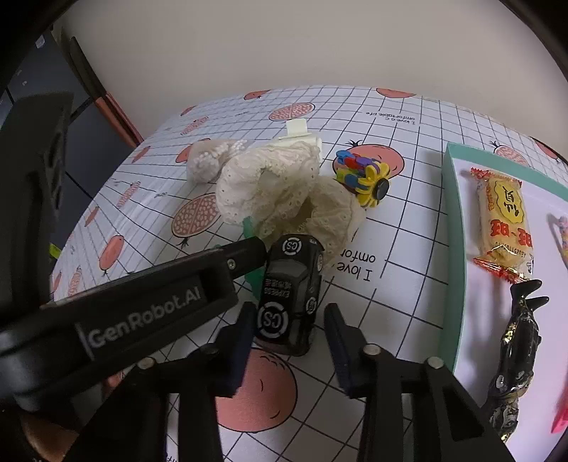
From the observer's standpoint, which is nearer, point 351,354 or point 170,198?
point 351,354

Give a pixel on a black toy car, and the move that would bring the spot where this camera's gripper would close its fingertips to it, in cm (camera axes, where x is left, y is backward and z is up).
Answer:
[289,295], offset (0.0, 1.8, 1.4)

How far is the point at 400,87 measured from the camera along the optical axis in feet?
0.84

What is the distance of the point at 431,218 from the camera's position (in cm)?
14.0

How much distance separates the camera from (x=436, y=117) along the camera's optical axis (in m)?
0.20

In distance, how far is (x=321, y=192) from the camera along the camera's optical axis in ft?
0.47

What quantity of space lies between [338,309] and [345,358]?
1.37 inches

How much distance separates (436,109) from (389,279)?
0.28 meters

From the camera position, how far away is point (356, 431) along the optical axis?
89 mm

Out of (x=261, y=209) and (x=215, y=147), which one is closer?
(x=261, y=209)

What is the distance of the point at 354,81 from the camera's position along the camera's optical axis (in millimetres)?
299

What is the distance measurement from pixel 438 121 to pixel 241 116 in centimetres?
32.3

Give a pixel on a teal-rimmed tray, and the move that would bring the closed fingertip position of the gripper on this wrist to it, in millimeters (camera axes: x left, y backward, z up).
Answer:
(449, 248), offset (-114, 5, 38)

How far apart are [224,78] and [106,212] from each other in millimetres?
446

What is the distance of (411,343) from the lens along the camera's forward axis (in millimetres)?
106

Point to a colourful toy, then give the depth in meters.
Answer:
[365, 174], 0.139 meters

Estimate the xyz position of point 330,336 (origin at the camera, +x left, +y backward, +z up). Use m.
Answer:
(-0.021, -0.100, -0.042)

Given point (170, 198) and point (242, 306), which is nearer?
point (242, 306)

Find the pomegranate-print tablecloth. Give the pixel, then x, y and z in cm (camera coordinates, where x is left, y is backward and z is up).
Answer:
(390, 284), at (-6.6, -12.8, -2.2)

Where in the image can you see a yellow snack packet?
[503, 220]

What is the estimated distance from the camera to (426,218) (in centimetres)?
14.2

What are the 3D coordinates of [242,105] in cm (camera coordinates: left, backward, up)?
(9.3, -37.3, 30.0)
